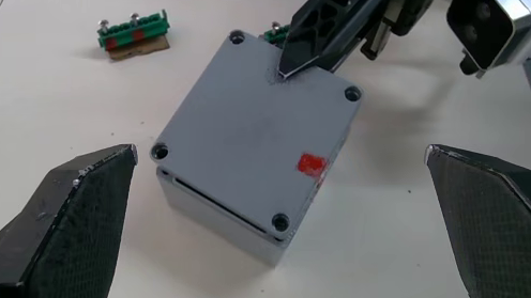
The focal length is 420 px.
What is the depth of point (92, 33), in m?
0.301
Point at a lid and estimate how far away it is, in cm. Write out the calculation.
Location: (252, 121)
Edges: (187, 94), (327, 170)
Span in pixels = √((327 - 187)² + (170 - 94)²) = 159 px
Real span ≈ 7.1 cm
Distance = focal length × real span / span in pixels = 420 × 7.1 / 159 = 18.8 cm
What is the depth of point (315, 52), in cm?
19.3
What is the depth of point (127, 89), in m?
0.277
